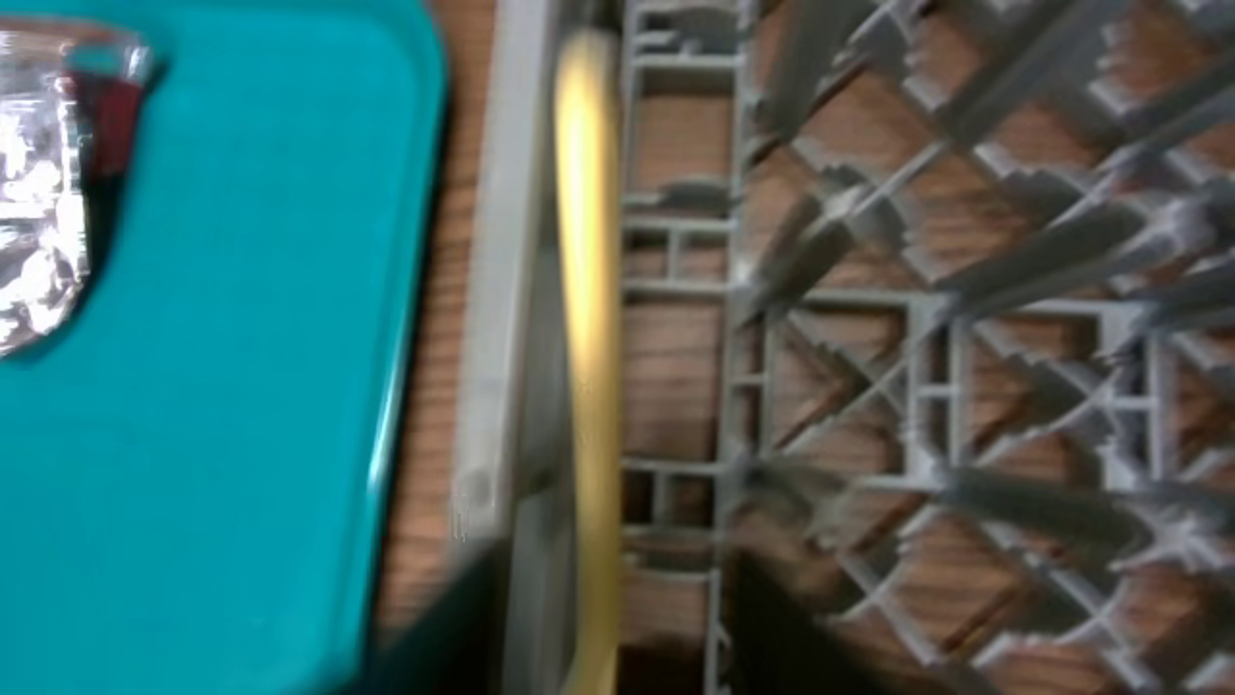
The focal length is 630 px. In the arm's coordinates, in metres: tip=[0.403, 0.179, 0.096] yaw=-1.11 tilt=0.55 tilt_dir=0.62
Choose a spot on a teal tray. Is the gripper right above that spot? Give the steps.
Teal tray: pixel (199, 414)
Spot straight below the gripper: (642, 496)
Gap right in the image: about -0.153 m
Gap up in the image: about 0.023 m
Image right, in the arm's axes = (cos(yaw), sin(yaw)) = (cos(-1.11), sin(-1.11)) = (0.445, -0.896)
Image up, in the arm's axes = (-sin(yaw), cos(yaw)) = (0.896, 0.445)
Move = gap right * image right + gap up * image up = -0.153 * (0.445, -0.896) + 0.023 * (0.896, 0.445) = (-0.047, 0.147) m
Goal = tip + move = (0.403, 0.179) + (-0.047, 0.147) = (0.356, 0.326) m
Distance to move = sqrt((-0.047)^2 + 0.147^2) = 0.154 m
Lined up (within 0.02 m)? 0.154 >= 0.02, so no
